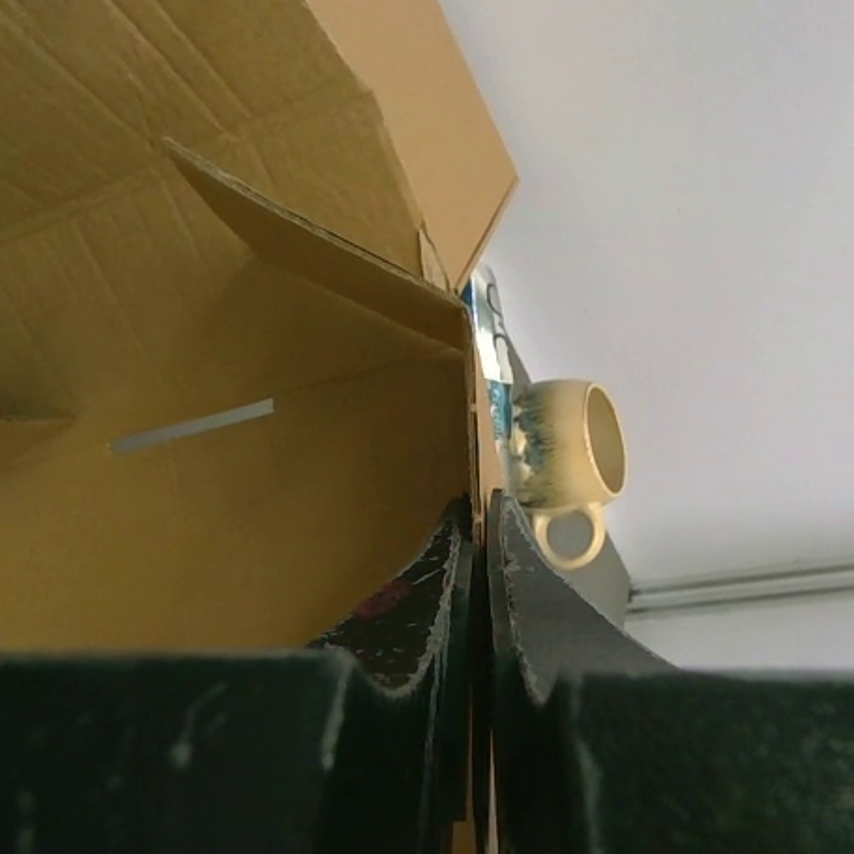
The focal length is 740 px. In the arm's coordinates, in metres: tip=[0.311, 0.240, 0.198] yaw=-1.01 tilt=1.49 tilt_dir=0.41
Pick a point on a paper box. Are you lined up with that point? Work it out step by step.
Paper box: pixel (109, 291)
Spot straight below the gripper: (56, 603)
Gap right in the picture ~ -0.039 m, ignoring height (the point only appears right of the landing spot because of the viewpoint)
Gap up in the picture ~ 0.066 m
Picture right, in the arm's axes = (cos(yaw), sin(yaw)) = (cos(-1.01), sin(-1.01)) = (0.532, -0.847)
Picture up, in the arm's axes = (-sin(yaw), cos(yaw)) = (0.847, 0.532)
Move = gap right * picture right + gap up * picture up = -0.039 * (0.532, -0.847) + 0.066 * (0.847, 0.532) = (0.035, 0.068) m
Goal = tip + move = (0.311, 0.240) + (0.035, 0.068) = (0.346, 0.308) m
Distance to move = sqrt(0.035**2 + 0.068**2) = 0.076 m
Lined up (within 0.02 m)? 0.076 >= 0.02, so no
